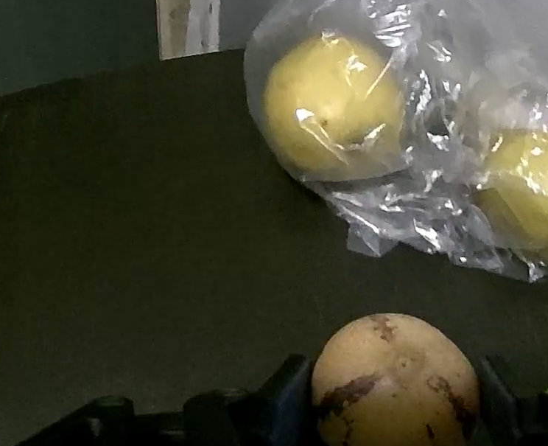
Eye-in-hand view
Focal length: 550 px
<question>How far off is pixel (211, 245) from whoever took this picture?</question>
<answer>The camera is 21.6cm from pixel (211, 245).</answer>
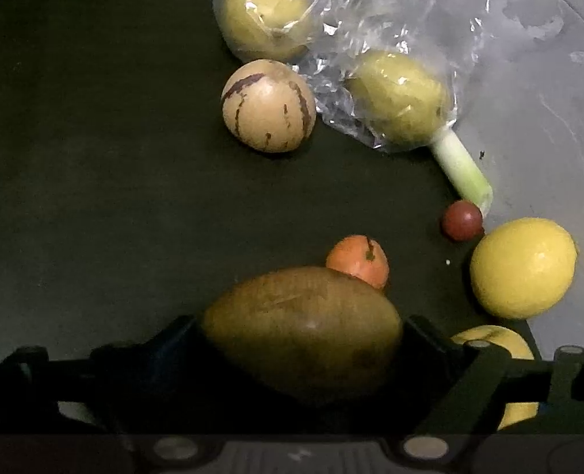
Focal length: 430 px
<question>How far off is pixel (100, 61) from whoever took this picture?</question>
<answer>The camera is 22.1cm from pixel (100, 61).</answer>
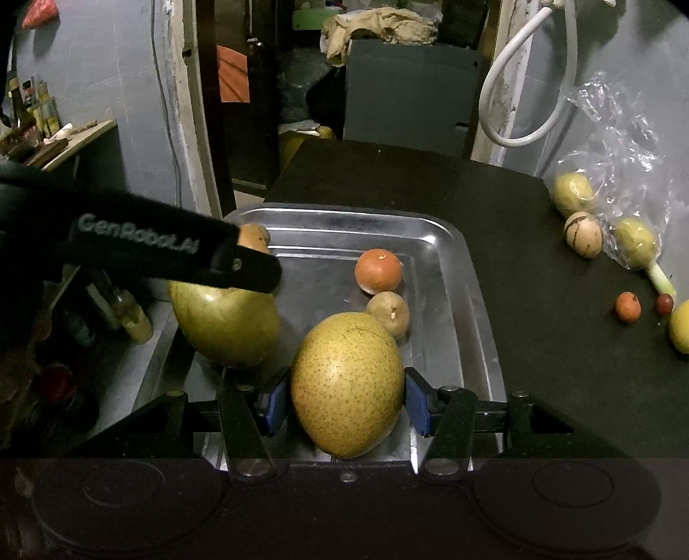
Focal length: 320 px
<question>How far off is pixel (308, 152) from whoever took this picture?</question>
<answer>The camera is 38.6cm from pixel (308, 152).</answer>
